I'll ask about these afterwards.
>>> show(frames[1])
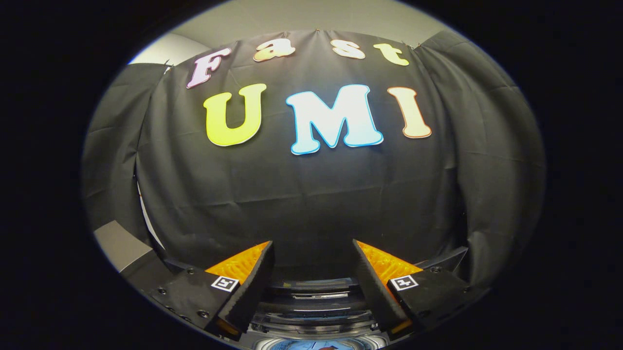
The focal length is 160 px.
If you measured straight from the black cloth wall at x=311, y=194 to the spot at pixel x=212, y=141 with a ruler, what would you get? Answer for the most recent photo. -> About 0.499 m
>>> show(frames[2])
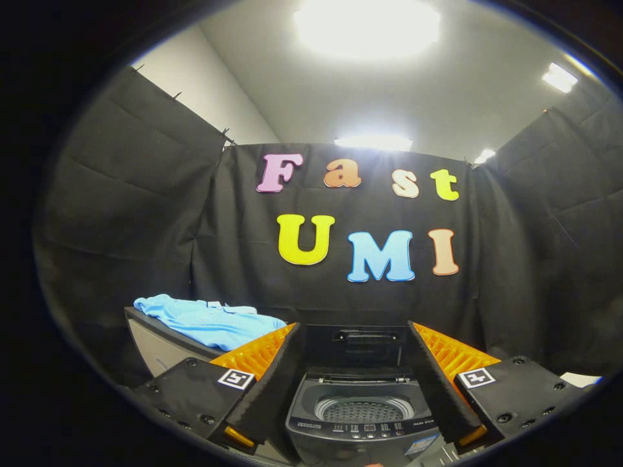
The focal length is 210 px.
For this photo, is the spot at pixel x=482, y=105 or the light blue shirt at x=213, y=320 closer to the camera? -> The light blue shirt at x=213, y=320
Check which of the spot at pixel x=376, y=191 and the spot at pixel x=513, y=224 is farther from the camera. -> The spot at pixel x=376, y=191
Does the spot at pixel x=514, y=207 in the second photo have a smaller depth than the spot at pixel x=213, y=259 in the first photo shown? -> No
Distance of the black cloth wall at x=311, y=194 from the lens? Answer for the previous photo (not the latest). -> About 0.590 m
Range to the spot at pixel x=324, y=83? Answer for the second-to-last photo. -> About 0.547 m
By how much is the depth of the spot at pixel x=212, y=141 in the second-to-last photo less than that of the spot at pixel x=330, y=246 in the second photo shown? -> 0.558 m
